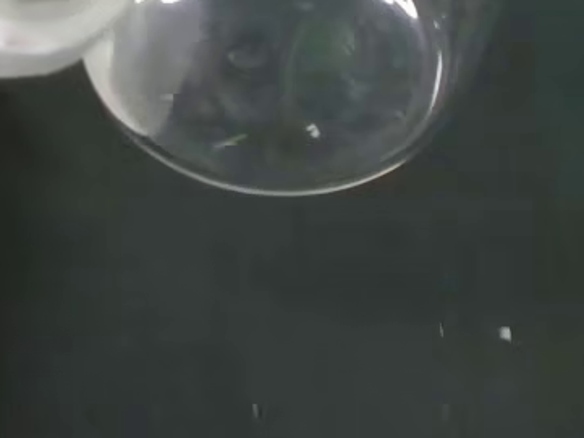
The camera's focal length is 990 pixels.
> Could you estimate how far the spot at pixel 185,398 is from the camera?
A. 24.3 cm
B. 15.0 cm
A
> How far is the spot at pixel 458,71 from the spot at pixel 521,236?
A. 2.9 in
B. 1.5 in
A
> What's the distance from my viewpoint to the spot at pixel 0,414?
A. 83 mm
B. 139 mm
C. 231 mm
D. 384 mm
C
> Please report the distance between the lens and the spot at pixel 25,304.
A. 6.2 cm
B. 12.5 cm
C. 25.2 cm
C
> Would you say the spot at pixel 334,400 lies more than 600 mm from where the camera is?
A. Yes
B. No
B
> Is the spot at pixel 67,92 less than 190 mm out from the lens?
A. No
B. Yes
A
